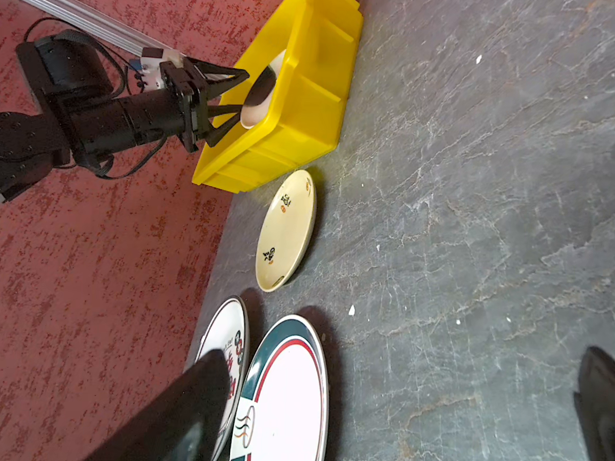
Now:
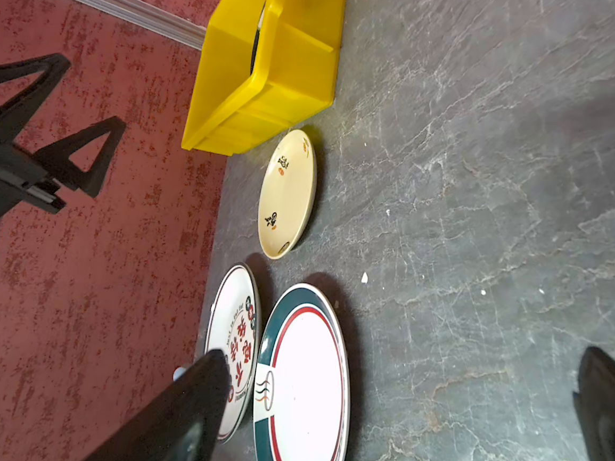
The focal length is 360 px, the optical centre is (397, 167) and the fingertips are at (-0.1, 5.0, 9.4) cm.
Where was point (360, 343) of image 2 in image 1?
[342, 375]
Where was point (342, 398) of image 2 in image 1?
[320, 431]
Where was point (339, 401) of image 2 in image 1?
[317, 434]
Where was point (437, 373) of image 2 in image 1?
[413, 402]
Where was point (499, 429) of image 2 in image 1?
[465, 455]
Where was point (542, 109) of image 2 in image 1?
[515, 157]
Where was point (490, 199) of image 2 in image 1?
[468, 235]
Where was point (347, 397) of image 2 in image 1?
[325, 429]
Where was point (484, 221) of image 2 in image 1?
[462, 255]
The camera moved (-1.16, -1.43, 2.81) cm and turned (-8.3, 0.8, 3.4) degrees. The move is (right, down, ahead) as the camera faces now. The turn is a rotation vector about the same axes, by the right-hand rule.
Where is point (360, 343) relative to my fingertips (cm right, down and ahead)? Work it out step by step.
Same point in image 1: (342, 375)
Lens distortion: small
With the camera's turn undone = (342, 375) rotated by (8.3, -0.8, -3.4) degrees = (351, 313)
Parallax in y = 313 - 343 = -30 px
Pixels from centre = 313 - 167 = 146 px
Depth = (focal length · move down - pixels from centre · move ahead) / parallax = (360 · (-1.43) - 146 · 2.81) / (-30) = (-514.8 - 410.26) / (-30) = -925.06 / (-30) = 30.8 cm
Right of the camera ≈ -3.2 cm
Down from the camera ≈ 14.1 cm
From the fingertips = (right, down, depth) - fingertips = (-3.2, 14.1, 30.8) - (-0.1, 5.0, 9.4) = (-3.1, 9.1, 21.4) cm
Would closing now pinch that exact spot? no
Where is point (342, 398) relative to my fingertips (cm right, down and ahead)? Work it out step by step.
Same point in image 1: (320, 431)
Lens distortion: small
With the camera's turn undone = (320, 431) rotated by (8.3, -0.8, -3.4) degrees = (335, 362)
Parallax in y = 362 - 398 = -36 px
Pixels from centre = 362 - 167 = 195 px
Depth = (focal length · move down - pixels from centre · move ahead) / parallax = (360 · (-1.43) - 195 · 2.81) / (-36) = (-514.8 - 547.95) / (-36) = -1062.75 / (-36) = 29.5 cm
Right of the camera ≈ -4.5 cm
Down from the camera ≈ 17.8 cm
From the fingertips = (right, down, depth) - fingertips = (-4.5, 17.8, 29.5) - (-0.1, 5.0, 9.4) = (-4.4, 12.8, 20.1) cm
Would closing now pinch that exact spot? no
